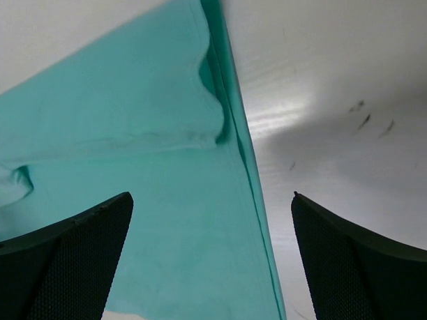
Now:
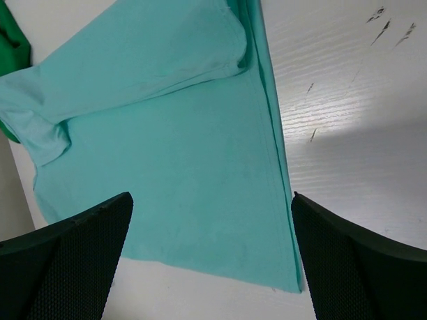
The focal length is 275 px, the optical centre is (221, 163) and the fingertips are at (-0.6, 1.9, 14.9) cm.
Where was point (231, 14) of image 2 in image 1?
[207, 90]
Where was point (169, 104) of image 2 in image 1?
[142, 165]
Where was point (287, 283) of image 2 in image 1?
out of view
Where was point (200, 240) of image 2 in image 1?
[183, 300]
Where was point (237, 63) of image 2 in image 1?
[215, 139]
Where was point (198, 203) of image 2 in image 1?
[179, 264]
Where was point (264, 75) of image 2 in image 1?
[244, 151]
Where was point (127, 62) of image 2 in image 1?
[93, 115]
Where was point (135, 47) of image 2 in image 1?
[101, 101]
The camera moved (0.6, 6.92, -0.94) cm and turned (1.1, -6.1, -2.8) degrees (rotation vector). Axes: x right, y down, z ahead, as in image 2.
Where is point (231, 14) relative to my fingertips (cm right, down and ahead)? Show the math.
Same point in image 1: (207, 90)
Lens distortion: small
With the camera's turn undone = (207, 90) rotated by (-1.1, 6.1, 2.8) degrees = (240, 96)
Shift in y = 96 - 14 = 82 px
Pixels from centre = 96 - 163 = -67 px
Depth = (focal length · move down - pixels from centre · move ahead) / shift = (275 · 6.92 - (-67) · (-0.94)) / 82 = (1903 - 62.98) / 82 = 1840.02 / 82 = 22.4 cm
Right of the camera ≈ 0.8 cm
Down from the camera ≈ -12.3 cm
From the fingertips = (right, down, depth) - fingertips = (0.8, -12.3, 22.4) - (-0.6, 1.9, 14.9) = (1.4, -14.2, 7.5) cm
Would the fingertips close on that exact spot? no
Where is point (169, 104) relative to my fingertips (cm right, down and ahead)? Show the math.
Same point in image 1: (142, 165)
Lens distortion: small
With the camera's turn undone = (142, 165) rotated by (-1.1, 6.1, 2.8) degrees = (173, 167)
Shift in y = 167 - 104 = 63 px
Pixels from centre = 167 - 163 = 4 px
Depth = (focal length · move down - pixels from centre · move ahead) / shift = (275 · 6.92 - 4 · (-0.94)) / 63 = (1903 - (-3.76)) / 63 = 1906.76 / 63 = 30.3 cm
Right of the camera = (x - centre x) · depth / focal length = (169 - 221) · 30.3 / 275 = -5.7 cm
Down from the camera = (y - centre y) · depth / focal length = (104 - 163) · 30.3 / 275 = -6.5 cm
From the fingertips = (right, down, depth) - fingertips = (-5.7, -6.5, 30.3) - (-0.6, 1.9, 14.9) = (-5.1, -8.4, 15.4) cm
Would the fingertips close on that exact spot? no
